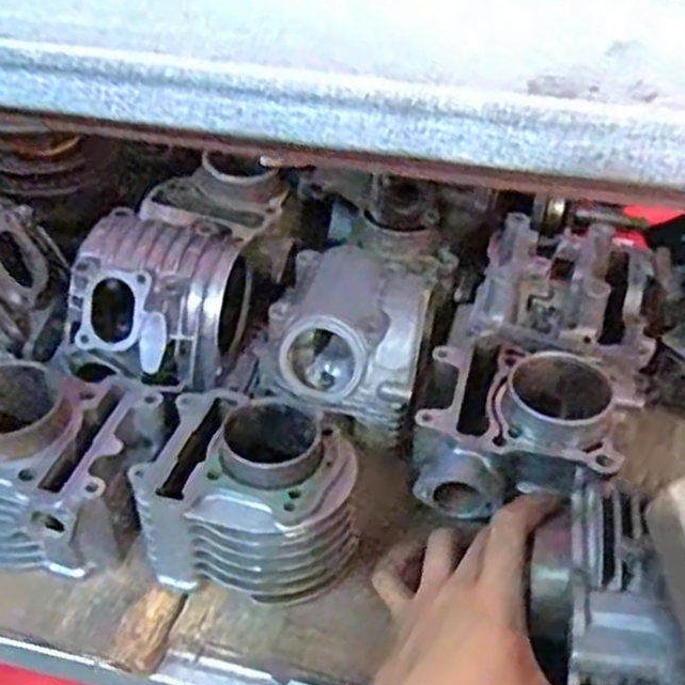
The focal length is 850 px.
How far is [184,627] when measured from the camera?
1.595ft

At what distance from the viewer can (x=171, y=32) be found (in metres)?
0.192

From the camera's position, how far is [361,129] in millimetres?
186

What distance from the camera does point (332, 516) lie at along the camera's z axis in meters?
0.476

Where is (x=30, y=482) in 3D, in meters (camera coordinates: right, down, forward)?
(-0.173, 0.078, 0.472)

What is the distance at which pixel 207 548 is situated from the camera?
1.588 feet

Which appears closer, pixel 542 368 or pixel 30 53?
pixel 30 53

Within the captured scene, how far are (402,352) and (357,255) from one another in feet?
0.272

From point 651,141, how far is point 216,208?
544 millimetres

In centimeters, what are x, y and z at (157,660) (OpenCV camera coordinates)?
(-10.6, 18.2, 47.9)

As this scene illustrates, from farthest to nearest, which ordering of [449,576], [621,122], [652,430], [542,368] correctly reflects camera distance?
[652,430] → [542,368] → [449,576] → [621,122]

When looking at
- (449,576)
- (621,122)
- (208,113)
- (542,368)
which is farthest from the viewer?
(542,368)

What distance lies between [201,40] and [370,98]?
4.0 centimetres

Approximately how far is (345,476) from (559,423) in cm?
13.4

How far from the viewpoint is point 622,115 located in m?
0.171

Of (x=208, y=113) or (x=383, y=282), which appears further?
(x=383, y=282)

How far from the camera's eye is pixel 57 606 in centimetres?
49.3

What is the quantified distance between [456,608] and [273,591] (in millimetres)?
118

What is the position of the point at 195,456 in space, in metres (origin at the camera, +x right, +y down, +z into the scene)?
(-0.085, 0.066, 0.488)

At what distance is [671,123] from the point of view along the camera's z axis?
0.169 meters

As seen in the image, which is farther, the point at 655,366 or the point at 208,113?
the point at 655,366

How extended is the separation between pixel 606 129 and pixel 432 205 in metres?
0.454

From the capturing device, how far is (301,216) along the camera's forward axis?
2.436 feet
